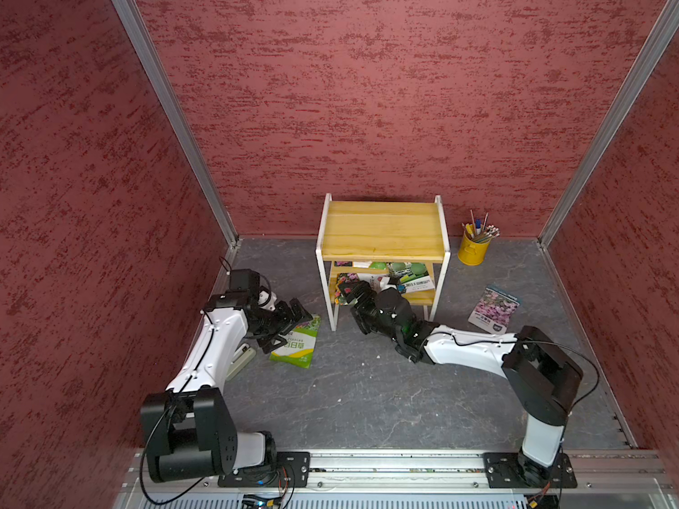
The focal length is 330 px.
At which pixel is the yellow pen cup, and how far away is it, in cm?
(474, 249), 108.8 cm
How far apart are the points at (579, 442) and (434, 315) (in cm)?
46.0
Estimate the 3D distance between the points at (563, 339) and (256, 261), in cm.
103.1
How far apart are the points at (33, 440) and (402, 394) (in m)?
0.72
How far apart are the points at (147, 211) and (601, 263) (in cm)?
125.8
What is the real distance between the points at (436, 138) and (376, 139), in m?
0.18
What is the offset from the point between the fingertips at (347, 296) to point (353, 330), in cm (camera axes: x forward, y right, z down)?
13.0, 0.8, 11.3
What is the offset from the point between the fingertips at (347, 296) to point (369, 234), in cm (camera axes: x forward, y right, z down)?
-8.2, 6.0, -15.4
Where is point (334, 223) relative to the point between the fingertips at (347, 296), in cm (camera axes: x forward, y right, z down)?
-5.1, -2.8, -18.5
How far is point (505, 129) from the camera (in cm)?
94.2
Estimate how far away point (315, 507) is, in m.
0.71
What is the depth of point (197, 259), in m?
1.04
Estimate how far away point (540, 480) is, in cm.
65.5
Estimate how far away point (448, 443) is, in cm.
79.3
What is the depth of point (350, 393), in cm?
87.3
